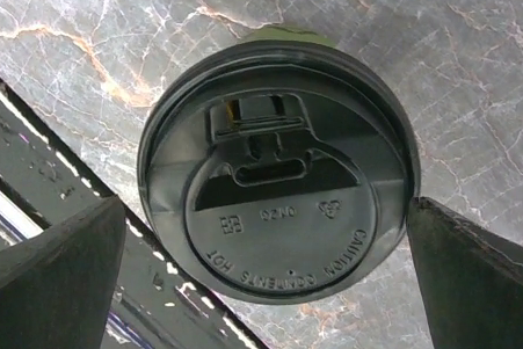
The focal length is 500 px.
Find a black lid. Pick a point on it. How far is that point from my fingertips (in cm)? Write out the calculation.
Where the fingertips would meet: at (264, 207), depth ≈ 15.0 cm
Black lid: at (281, 158), depth ≈ 14.6 cm
Forward = object depth - fingertip depth = 14.6 - 15.0 = -0.4 cm
Right of the fingertips ≈ 0.5 cm
Down from the fingertips ≈ -1.5 cm
Total distance = √(forward² + right² + down²) = √((-0.4)² + 0.5² + (-1.5)²) = 1.6 cm
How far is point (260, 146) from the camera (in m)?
0.145
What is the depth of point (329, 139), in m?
0.142
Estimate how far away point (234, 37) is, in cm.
24.9
